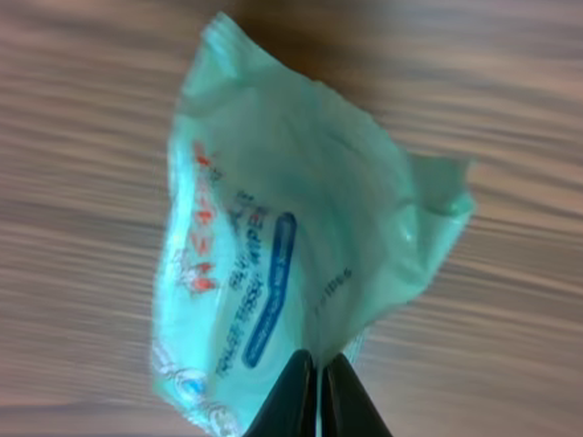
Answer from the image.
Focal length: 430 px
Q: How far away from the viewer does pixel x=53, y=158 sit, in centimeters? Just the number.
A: 14.4
